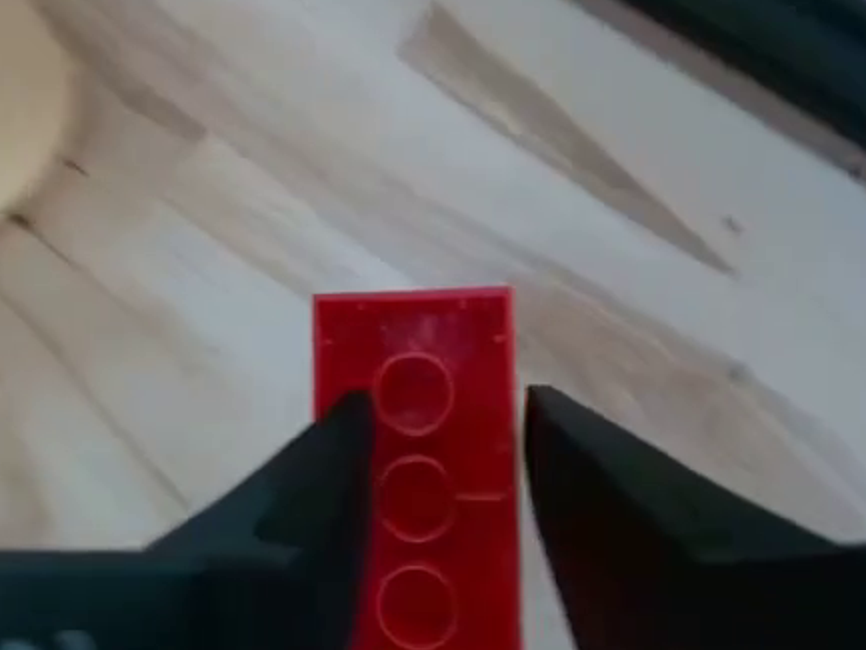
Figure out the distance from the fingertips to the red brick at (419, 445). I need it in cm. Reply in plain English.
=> The distance from the fingertips to the red brick at (419, 445) is 1.0cm.
